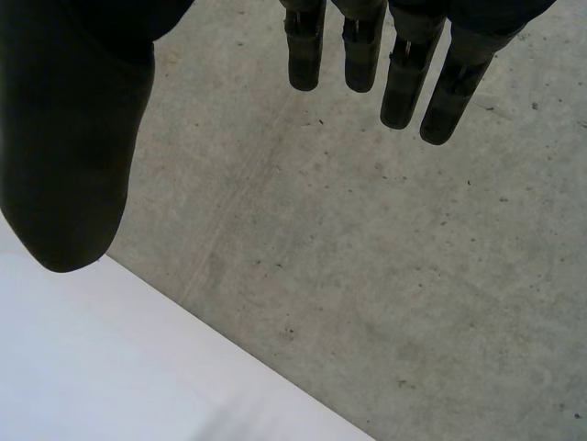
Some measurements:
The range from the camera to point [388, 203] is 60 centimeters.
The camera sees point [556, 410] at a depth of 54 centimeters.
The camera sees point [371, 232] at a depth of 61 centimeters.
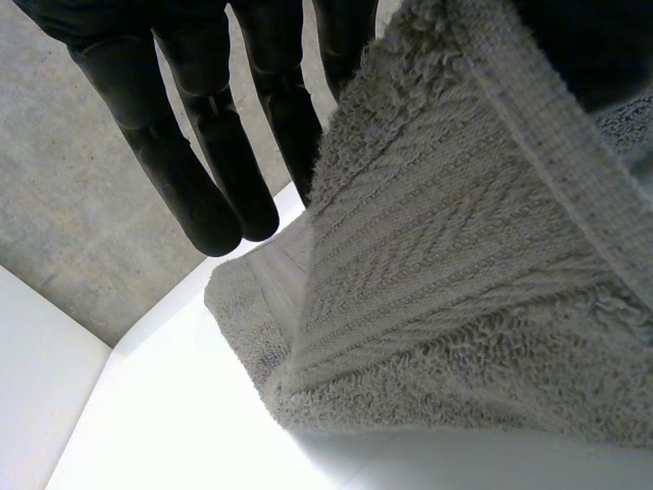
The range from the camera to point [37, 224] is 57 centimeters.
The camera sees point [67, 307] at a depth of 61 centimeters.
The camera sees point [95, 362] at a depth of 57 centimeters.
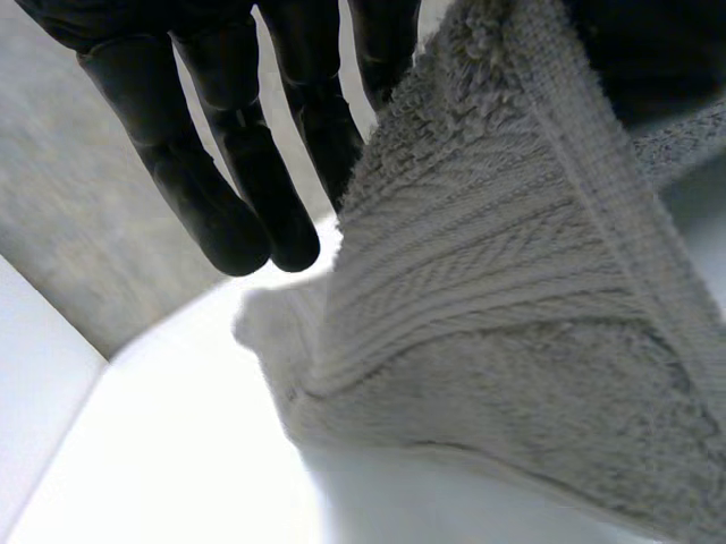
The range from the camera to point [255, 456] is 25 centimeters.
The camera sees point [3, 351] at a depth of 46 centimeters.
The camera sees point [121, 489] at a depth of 31 centimeters.
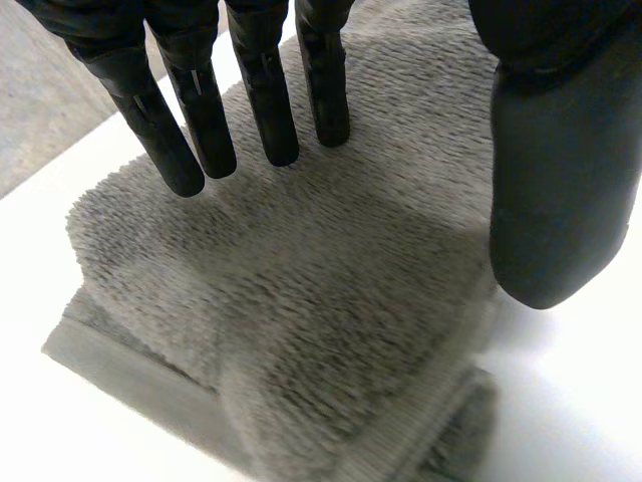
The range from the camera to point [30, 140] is 52 centimeters.
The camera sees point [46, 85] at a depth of 52 centimeters.
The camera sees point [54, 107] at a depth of 53 centimeters.
